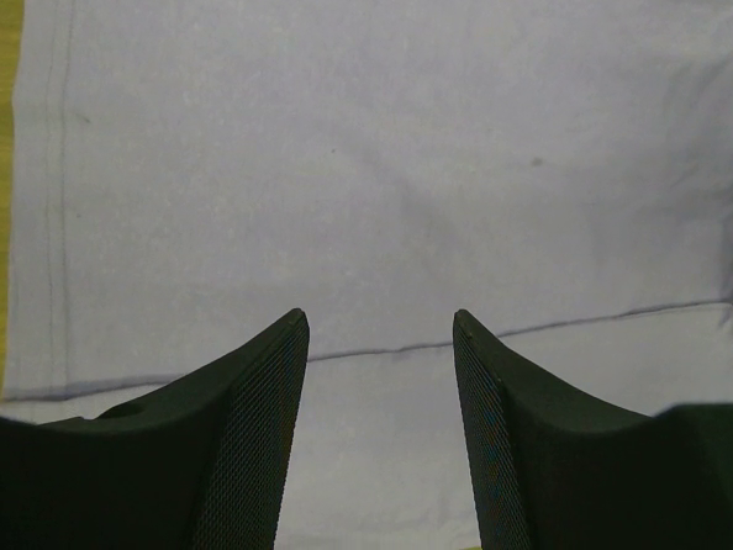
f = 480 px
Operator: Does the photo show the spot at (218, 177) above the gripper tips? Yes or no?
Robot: Yes.
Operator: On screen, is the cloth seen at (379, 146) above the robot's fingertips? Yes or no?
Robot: Yes.
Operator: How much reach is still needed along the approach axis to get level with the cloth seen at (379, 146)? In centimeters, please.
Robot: 12.8 centimeters more.
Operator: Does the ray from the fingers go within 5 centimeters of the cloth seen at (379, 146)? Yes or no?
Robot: yes
